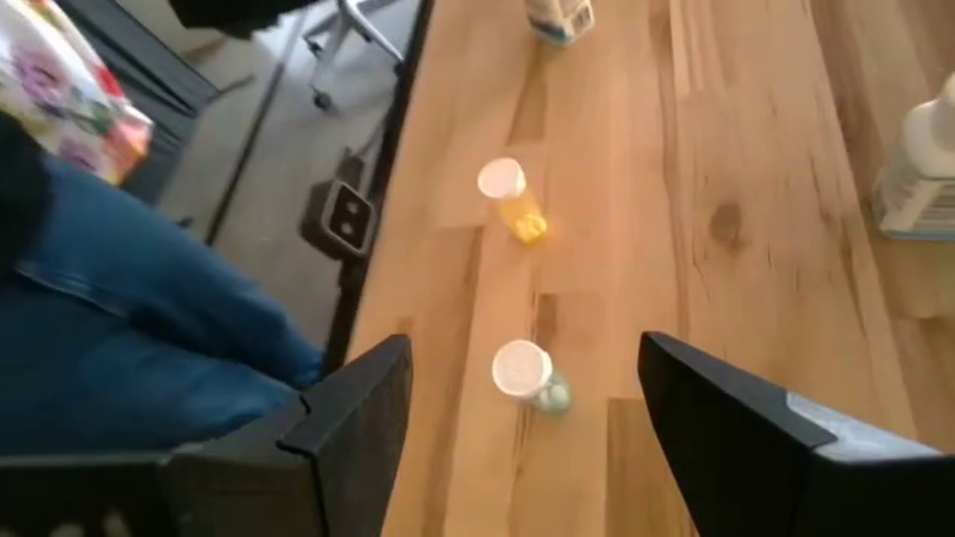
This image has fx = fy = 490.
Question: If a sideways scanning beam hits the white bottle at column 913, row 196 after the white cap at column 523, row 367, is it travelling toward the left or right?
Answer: right

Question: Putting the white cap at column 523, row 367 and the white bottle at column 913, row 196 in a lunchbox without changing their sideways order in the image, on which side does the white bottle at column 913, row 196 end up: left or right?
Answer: right

